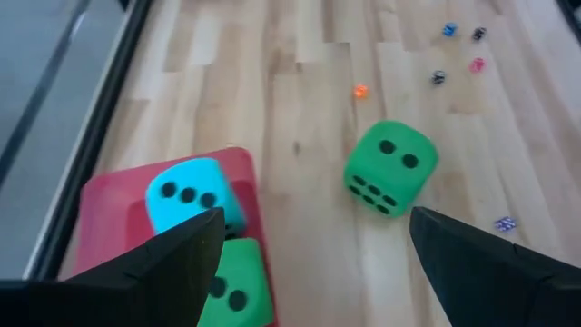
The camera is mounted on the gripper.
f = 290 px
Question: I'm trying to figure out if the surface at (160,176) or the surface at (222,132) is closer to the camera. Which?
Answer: The surface at (160,176) is closest.

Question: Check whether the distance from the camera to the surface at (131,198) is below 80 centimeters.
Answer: yes

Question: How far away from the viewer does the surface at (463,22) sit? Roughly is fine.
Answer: Close to 50 centimeters.

